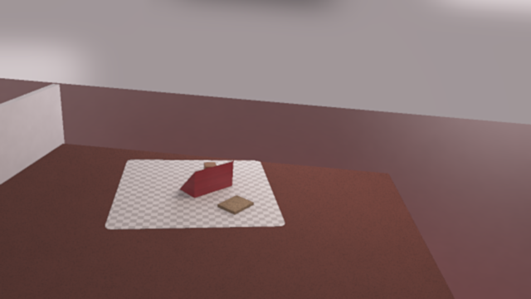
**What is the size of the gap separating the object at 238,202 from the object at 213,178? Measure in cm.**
6

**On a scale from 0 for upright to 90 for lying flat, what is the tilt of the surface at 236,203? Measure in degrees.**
90

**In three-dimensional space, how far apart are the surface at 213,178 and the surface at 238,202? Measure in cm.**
10

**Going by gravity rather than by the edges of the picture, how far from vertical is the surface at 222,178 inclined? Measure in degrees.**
0

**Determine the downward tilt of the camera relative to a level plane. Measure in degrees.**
20

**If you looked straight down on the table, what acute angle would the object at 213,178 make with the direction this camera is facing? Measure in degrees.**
44

